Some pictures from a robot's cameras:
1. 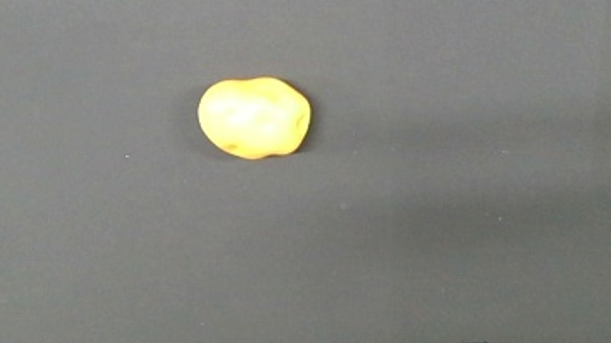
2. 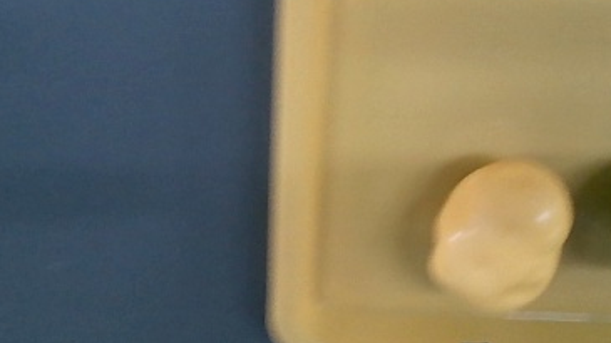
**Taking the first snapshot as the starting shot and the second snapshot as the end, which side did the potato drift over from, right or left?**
Left

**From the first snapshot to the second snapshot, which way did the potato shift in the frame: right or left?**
Right

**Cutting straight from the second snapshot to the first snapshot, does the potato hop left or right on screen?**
Left

